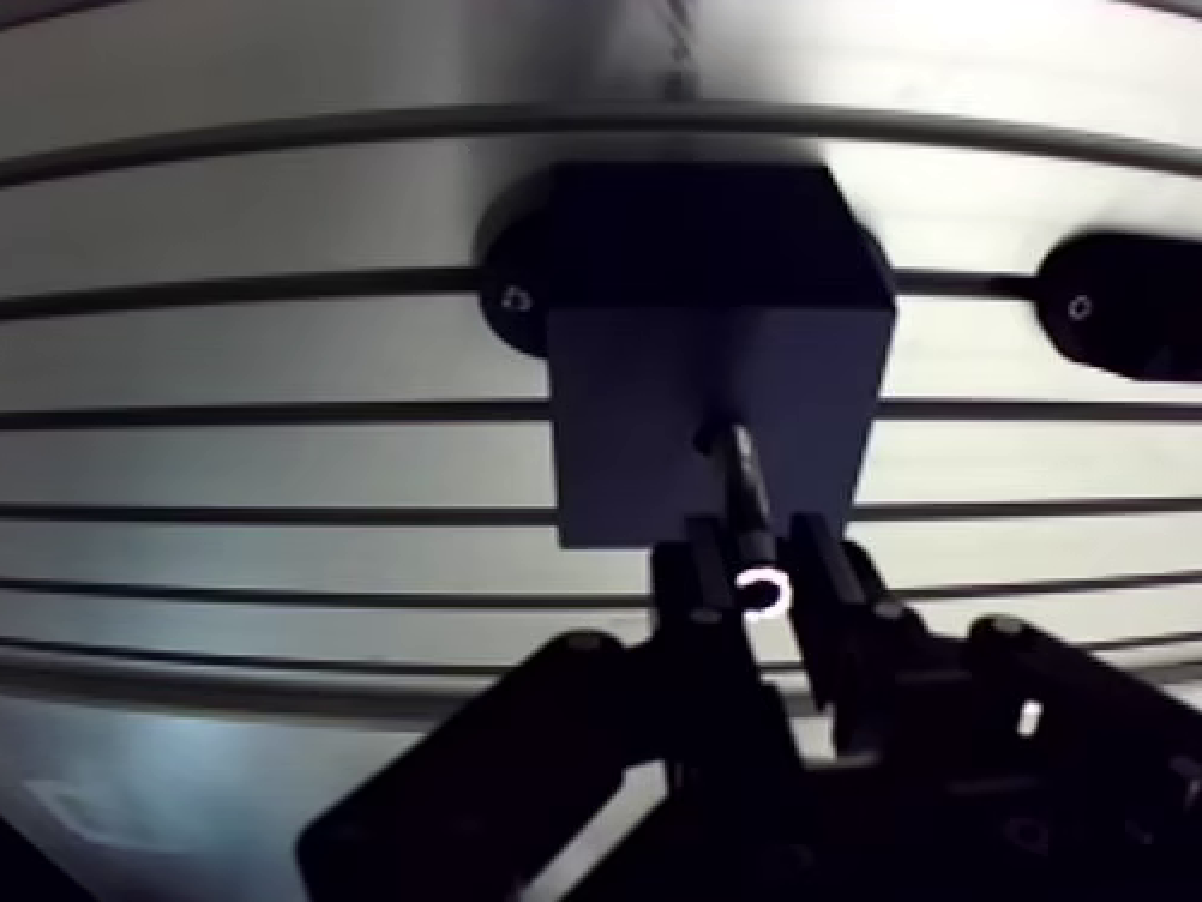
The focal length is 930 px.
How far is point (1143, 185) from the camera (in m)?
0.233
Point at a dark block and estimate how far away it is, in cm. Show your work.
Pixel: (708, 361)
Endpoints: (536, 355), (888, 355)
Apparent span = 888 - 536 = 352 px
True span ~ 7.7 cm
Depth = focal length * true span / apparent span = 930 * 7.7 / 352 = 20.3 cm
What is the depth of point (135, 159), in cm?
23.5
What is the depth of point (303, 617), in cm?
37.5
